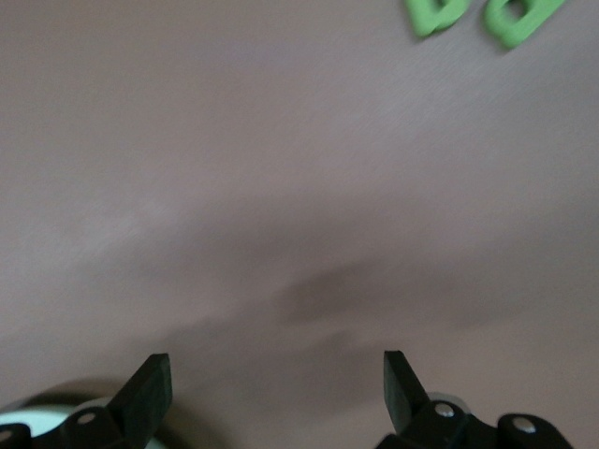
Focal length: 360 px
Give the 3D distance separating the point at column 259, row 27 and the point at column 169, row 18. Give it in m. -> About 0.047 m
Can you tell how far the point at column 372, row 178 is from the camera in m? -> About 0.183 m
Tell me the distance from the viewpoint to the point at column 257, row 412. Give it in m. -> About 0.213 m
